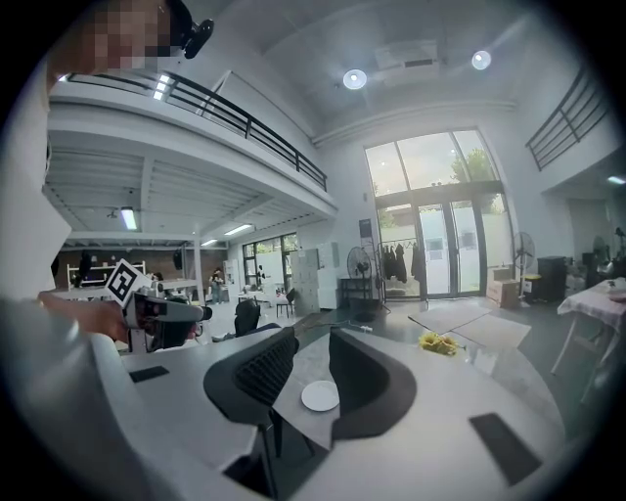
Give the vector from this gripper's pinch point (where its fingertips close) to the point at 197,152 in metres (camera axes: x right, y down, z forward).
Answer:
(-1.212, -1.118, 0.998)

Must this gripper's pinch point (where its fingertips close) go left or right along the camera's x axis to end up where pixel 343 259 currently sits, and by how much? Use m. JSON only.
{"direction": "right", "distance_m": 0.803}

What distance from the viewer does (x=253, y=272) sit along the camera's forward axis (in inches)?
222.46

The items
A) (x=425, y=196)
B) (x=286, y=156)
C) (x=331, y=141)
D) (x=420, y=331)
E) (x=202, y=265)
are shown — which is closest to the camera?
(x=420, y=331)

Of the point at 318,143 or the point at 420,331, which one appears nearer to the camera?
the point at 420,331

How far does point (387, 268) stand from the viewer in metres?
3.182

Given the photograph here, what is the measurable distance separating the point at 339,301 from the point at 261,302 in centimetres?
307.8

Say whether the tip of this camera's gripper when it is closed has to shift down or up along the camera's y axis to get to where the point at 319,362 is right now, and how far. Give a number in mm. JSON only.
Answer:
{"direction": "down", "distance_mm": 511}

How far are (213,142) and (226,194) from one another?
1.220 meters

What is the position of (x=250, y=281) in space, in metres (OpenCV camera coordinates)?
(-2.600, 1.123, 5.728)

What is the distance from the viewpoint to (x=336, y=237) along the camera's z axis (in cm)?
397.2

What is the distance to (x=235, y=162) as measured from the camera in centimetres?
150.4

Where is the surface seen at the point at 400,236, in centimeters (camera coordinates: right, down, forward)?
(222.0, -45.7, 343.4)

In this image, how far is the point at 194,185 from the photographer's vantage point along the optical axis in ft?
5.917

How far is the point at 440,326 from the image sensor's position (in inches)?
71.85

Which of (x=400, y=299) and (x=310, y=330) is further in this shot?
(x=400, y=299)

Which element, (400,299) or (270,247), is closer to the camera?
(400,299)

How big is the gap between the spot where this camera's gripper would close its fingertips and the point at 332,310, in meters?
3.795

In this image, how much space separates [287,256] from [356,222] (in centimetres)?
265.2

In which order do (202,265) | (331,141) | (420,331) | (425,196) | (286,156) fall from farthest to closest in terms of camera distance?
(202,265) > (331,141) > (425,196) > (286,156) > (420,331)

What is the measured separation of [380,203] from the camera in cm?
363.2

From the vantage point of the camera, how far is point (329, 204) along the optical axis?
3.553 m

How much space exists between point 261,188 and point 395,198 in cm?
330.3

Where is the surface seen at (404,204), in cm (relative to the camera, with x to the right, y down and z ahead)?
(235.1, -127.8, 336.1)

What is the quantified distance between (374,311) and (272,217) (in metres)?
3.668

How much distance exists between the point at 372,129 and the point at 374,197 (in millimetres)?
2099

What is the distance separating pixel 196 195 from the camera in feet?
6.831
